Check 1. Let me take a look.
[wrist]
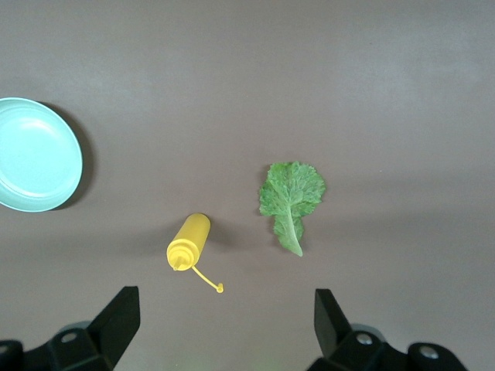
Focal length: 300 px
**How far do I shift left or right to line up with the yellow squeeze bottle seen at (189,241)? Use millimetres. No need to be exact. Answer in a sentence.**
I'd say 73 mm to the left.

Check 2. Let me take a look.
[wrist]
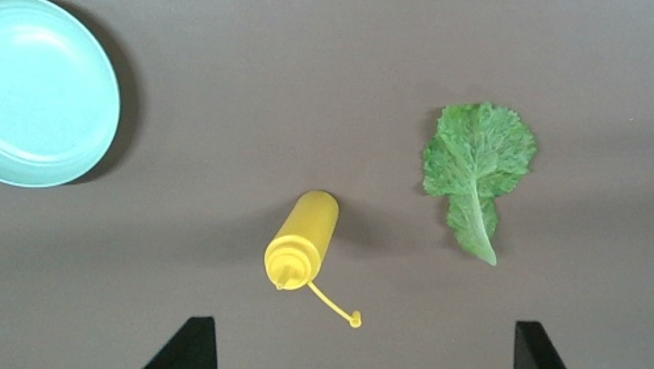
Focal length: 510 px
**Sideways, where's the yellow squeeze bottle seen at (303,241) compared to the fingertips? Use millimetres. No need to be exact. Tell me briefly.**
71 mm to the left, more or less.

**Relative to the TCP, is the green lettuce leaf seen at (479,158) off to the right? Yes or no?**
Yes.

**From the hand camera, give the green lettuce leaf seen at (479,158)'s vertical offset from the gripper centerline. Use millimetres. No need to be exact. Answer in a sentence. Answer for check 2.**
Go 5 mm up.

